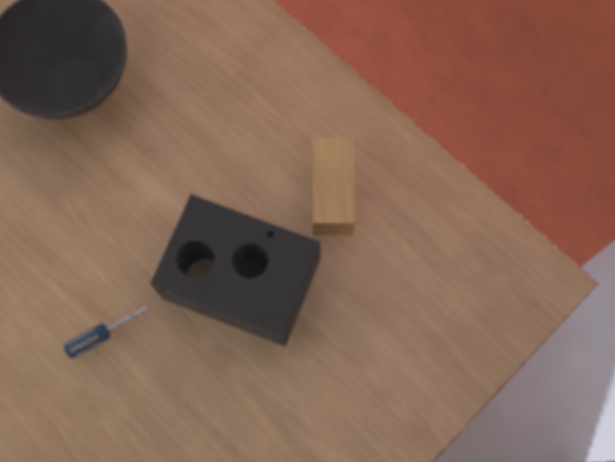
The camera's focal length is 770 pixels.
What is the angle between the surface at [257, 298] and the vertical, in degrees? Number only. 90
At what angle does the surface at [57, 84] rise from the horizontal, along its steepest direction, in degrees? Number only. 2
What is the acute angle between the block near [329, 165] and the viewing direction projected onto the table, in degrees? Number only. 1
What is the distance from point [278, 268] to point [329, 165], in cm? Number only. 12.8
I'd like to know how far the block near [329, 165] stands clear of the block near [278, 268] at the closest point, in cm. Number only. 2.3
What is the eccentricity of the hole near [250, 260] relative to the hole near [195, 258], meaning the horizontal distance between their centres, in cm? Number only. 5.2
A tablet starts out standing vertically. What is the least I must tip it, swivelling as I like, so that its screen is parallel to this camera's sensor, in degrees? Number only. 72
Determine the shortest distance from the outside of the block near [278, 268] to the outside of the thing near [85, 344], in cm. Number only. 1.6
